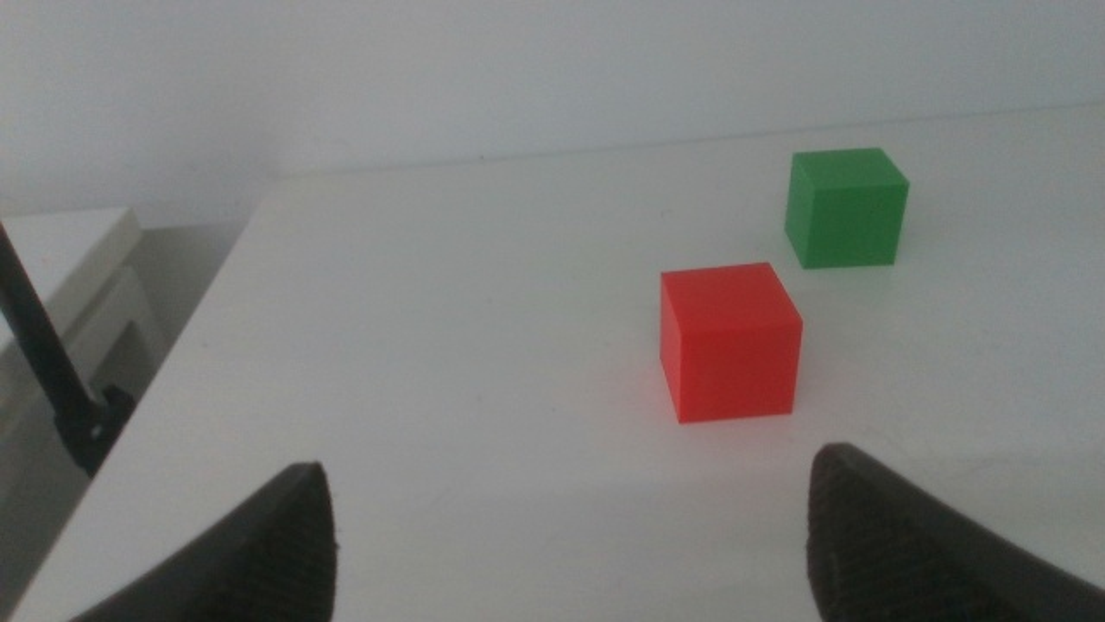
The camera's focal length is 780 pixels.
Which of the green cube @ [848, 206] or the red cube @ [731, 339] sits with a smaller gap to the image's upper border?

the green cube

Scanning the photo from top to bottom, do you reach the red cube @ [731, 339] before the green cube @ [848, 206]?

no

